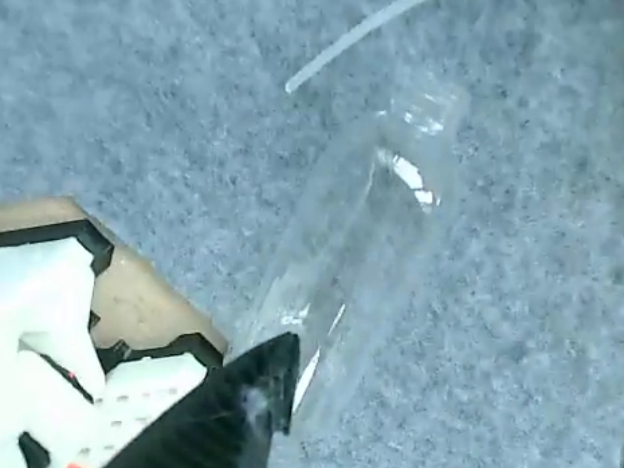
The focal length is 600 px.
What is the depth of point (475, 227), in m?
0.20
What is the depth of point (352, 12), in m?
0.18
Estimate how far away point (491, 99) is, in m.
0.18
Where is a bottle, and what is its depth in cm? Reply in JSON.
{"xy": [372, 217], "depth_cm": 19.7}
